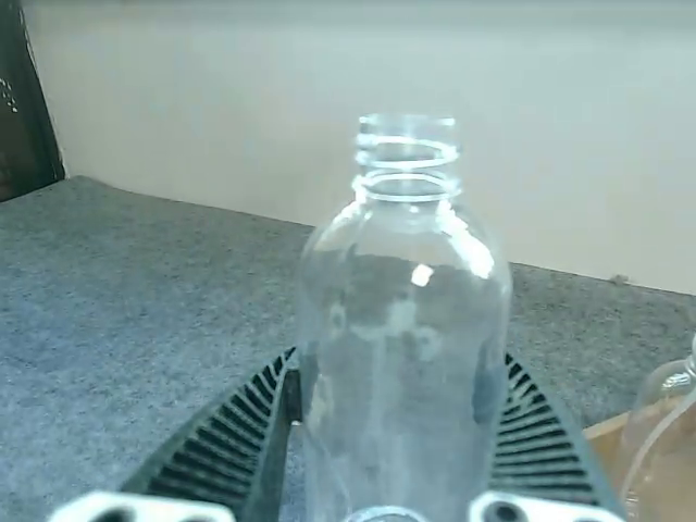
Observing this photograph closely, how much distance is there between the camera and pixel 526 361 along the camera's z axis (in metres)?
0.341

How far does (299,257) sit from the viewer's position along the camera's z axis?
0.491 m

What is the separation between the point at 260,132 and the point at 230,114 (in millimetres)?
43

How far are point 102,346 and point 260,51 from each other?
323mm

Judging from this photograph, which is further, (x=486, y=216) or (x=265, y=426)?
(x=486, y=216)

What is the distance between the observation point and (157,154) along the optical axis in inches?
24.97

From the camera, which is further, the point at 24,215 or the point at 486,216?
the point at 24,215

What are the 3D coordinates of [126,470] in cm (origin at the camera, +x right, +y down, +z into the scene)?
(-12.7, 11.4, 26.8)

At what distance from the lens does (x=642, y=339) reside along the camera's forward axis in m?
0.360

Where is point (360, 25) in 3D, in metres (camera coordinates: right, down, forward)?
(0.000, -0.215, 0.448)

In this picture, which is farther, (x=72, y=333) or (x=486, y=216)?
(x=486, y=216)

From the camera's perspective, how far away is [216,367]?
344 mm

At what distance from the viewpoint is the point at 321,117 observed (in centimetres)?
50.4

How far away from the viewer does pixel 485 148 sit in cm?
44.1

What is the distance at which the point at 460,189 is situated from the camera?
46.7 cm

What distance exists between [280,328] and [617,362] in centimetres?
24.4

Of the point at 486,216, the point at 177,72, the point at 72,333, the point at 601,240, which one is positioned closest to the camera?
the point at 72,333

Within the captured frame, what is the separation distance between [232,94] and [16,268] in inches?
10.97

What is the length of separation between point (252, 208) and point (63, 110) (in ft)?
1.072

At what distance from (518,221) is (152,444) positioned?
0.347 metres

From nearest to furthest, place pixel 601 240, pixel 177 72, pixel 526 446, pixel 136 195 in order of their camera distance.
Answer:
pixel 526 446
pixel 601 240
pixel 177 72
pixel 136 195

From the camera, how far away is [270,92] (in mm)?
520

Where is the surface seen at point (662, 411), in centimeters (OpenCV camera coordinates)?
(11.8, 5.9, 19.3)
